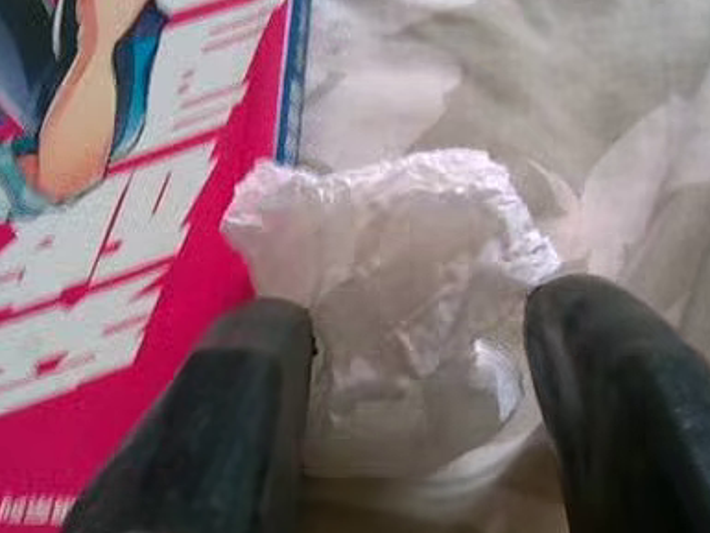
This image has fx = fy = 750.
Estimate depth: the spot at 35,19.
Approximately 14.7 cm.

Identify whichever of the spot at 231,26 and the spot at 58,425 lies farther from the camera.
The spot at 231,26.

dist the spot at 113,194 to the spot at 371,181?
Approximately 4.6 cm.

i need the depth for the spot at 699,246
Approximately 12.0 cm.

Range to the spot at 113,194?
Approximately 12.9 cm.

Camera distance of the spot at 371,181?
Approximately 11.1 cm.

